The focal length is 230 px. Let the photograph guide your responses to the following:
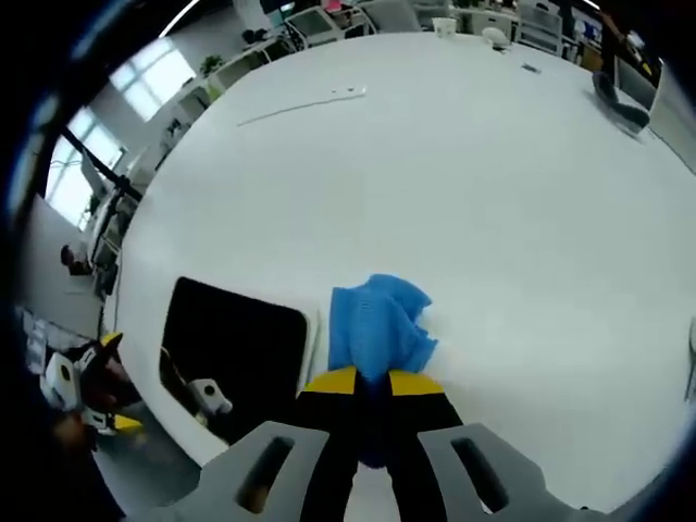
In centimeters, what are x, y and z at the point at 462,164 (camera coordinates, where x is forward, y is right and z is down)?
(19.8, 10.4, -10.0)

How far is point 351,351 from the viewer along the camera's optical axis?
109 mm

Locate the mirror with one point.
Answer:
[234,343]

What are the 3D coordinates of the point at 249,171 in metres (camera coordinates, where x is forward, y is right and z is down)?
(0.284, -0.157, -0.134)

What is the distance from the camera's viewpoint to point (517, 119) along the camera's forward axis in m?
0.206

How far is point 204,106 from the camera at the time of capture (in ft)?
8.754

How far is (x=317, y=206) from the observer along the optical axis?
22.2 cm

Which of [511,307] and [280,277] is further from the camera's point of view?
[280,277]

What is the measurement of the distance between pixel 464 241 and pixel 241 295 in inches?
8.09

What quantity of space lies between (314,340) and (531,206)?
22.5 centimetres

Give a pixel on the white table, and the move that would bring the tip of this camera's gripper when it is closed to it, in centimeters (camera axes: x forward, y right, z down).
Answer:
(489, 174), offset (5.9, 11.7, -14.4)

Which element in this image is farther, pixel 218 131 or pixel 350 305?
pixel 218 131

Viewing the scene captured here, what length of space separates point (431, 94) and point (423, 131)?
103 millimetres

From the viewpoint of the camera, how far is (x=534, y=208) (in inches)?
6.43

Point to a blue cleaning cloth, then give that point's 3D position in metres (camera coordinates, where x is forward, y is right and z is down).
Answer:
(377,324), at (0.107, 0.009, 0.029)

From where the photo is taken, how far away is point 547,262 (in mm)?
145

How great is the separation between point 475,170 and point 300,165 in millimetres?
197

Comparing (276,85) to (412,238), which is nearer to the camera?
(412,238)

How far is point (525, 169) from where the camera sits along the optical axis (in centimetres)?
17.9

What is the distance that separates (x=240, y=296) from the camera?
20.0 centimetres
